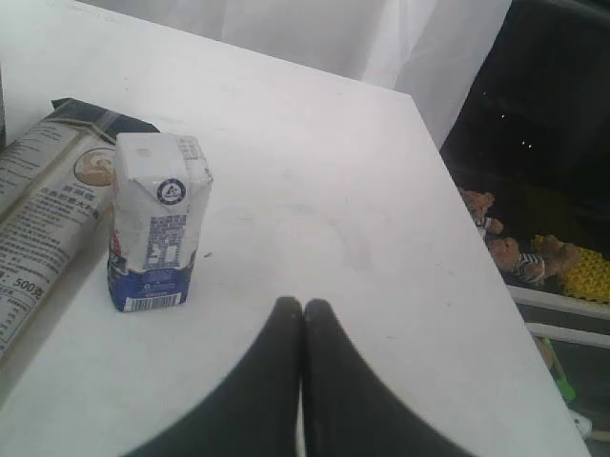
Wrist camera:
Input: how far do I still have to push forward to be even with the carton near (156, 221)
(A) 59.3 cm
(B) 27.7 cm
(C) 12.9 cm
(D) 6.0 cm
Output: (C)
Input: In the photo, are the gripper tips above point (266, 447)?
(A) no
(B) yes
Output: (B)
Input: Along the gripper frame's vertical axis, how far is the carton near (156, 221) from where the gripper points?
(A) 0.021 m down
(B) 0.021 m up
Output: (A)
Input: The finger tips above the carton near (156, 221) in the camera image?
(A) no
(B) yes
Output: (A)
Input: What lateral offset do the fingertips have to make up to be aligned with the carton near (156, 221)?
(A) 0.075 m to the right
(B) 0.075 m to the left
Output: (B)
